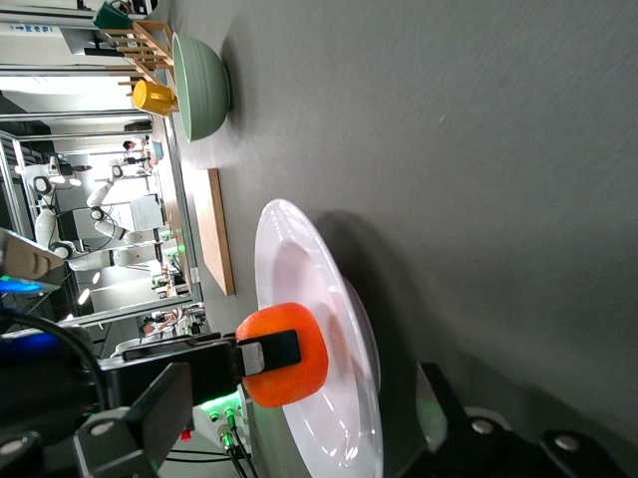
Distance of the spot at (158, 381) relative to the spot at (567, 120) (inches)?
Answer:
6.2 in
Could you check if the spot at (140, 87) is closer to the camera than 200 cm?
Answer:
Yes
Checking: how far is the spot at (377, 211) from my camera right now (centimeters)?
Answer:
21.8 cm
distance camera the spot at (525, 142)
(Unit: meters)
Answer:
0.128 m
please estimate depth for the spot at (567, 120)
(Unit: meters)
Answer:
0.115 m
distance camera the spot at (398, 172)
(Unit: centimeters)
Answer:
19.5 cm
